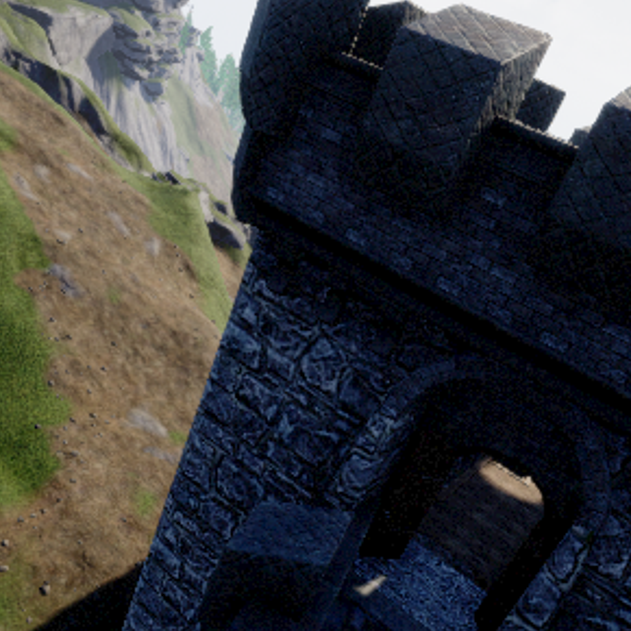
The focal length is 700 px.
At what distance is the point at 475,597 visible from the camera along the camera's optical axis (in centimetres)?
1177

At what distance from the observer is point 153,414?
31132 millimetres

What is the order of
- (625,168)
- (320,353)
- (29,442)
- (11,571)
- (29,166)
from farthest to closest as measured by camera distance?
(29,166) → (29,442) → (11,571) → (320,353) → (625,168)

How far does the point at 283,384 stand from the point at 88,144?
42216mm

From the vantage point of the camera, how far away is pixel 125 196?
45.2m

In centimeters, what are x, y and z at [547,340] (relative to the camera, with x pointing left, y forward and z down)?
(-279, 875, 36)

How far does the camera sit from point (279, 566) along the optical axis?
26.6 ft

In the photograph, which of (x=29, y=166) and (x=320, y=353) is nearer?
(x=320, y=353)

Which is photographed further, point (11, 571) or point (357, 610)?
point (11, 571)

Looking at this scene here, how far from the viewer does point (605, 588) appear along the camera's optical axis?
9065 millimetres

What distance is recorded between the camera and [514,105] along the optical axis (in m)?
9.23

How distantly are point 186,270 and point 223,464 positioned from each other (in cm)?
3182

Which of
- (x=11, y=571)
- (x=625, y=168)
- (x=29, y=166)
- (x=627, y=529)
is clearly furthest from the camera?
(x=29, y=166)

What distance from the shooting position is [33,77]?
58.7 metres

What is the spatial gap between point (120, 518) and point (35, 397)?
783 centimetres

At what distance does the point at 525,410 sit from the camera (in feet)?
34.8

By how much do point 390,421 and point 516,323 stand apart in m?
2.47

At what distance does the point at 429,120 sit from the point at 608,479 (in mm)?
4954

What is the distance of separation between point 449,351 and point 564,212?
8.54ft

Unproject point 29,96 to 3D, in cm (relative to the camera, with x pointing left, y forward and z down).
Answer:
(1973, 4907, -1463)

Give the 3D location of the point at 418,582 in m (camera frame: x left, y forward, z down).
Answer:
(-1.76, 11.55, 4.60)

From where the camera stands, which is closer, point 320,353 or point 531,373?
point 531,373

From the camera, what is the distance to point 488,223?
9.01 m
